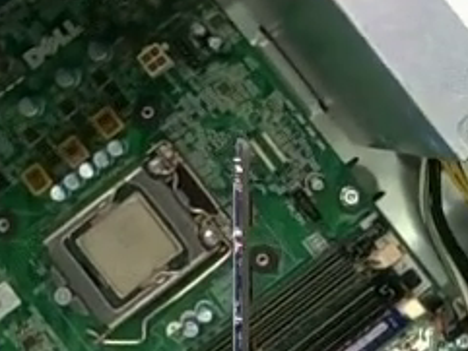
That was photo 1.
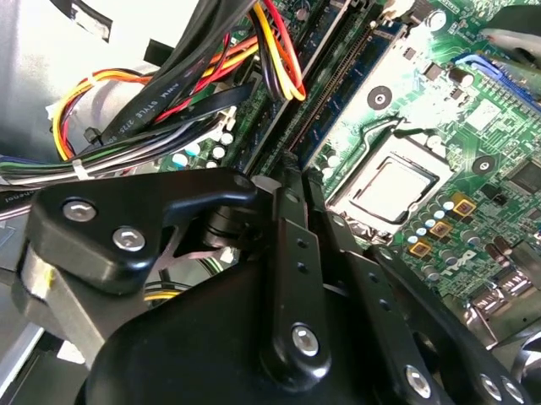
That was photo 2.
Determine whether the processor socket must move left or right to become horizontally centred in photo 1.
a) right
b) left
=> a
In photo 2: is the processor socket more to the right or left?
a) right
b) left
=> a
